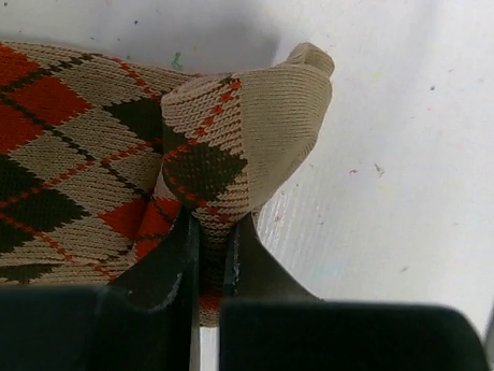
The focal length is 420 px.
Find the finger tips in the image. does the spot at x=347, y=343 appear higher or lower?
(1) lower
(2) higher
(1)
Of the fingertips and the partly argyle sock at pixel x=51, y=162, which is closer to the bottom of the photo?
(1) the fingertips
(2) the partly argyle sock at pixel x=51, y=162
(1)
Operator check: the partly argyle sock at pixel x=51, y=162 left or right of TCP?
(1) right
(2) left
(2)
